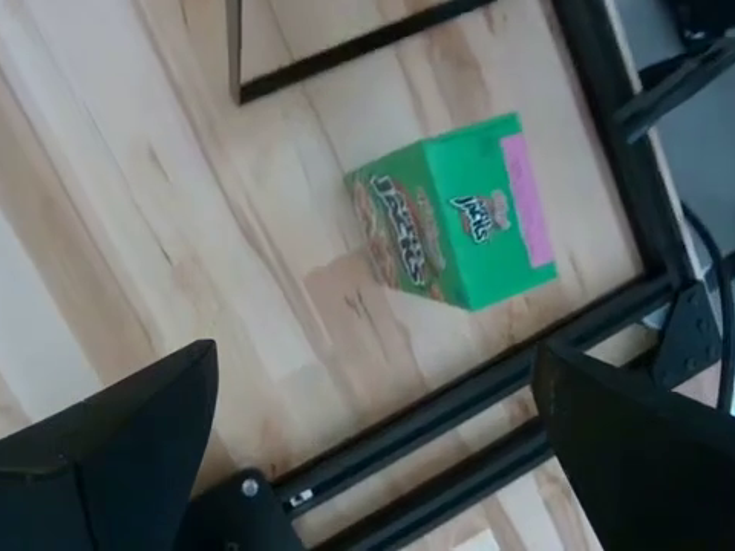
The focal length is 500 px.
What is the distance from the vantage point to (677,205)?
0.361 meters

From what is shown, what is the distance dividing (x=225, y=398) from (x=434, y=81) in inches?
9.40

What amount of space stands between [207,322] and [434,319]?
0.479 feet

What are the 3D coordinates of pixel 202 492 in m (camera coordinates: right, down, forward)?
(-0.095, 0.125, 0.274)

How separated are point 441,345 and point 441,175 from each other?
16.5 centimetres

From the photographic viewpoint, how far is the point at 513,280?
207 mm

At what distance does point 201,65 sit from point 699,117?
1.551 m

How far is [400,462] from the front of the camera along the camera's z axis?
0.331 meters

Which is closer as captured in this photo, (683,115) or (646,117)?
(646,117)

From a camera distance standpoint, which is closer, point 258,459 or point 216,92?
point 216,92

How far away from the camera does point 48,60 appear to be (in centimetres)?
25.5

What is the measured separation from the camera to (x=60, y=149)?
26.0 centimetres

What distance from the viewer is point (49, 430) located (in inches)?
2.41

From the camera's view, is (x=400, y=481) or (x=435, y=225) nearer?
(x=435, y=225)

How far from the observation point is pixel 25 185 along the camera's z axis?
10.07 inches

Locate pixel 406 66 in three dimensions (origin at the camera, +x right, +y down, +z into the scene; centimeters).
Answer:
(2.4, -13.2, 31.4)

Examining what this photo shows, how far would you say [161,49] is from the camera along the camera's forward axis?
0.272 m
